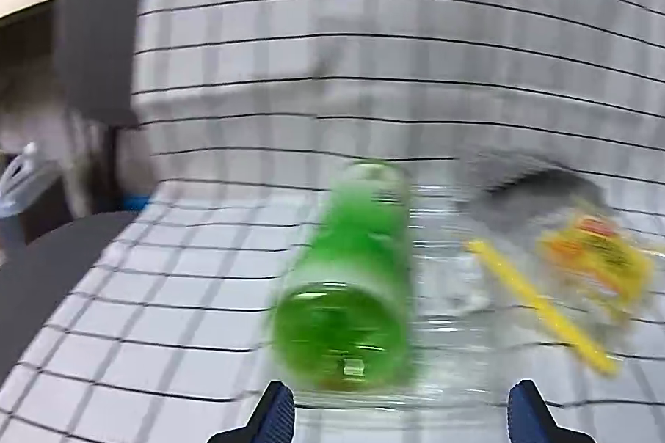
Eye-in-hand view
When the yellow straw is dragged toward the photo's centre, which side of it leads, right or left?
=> left
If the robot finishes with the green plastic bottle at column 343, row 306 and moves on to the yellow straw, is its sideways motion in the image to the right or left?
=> right
